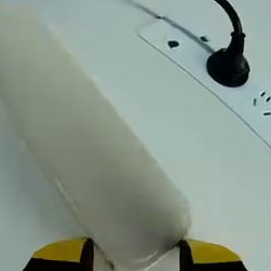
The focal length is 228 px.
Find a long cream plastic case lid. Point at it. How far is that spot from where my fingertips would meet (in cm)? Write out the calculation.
Where the fingertips would meet: at (156, 231), depth ≈ 12.8 cm
Long cream plastic case lid: at (78, 133), depth ≈ 14.6 cm
Ahead = object depth − fingertip depth = 14.6 − 12.8 = 1.8 cm
Right of the fingertips ≈ -5.0 cm
Down from the fingertips ≈ -5.9 cm
Straight-line distance = √(ahead² + right² + down²) = √(1.8² + (-5.0)² + (-5.9)²) = 7.9 cm
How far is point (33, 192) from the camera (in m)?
0.13
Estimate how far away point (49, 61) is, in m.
0.18
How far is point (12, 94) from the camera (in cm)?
16.5
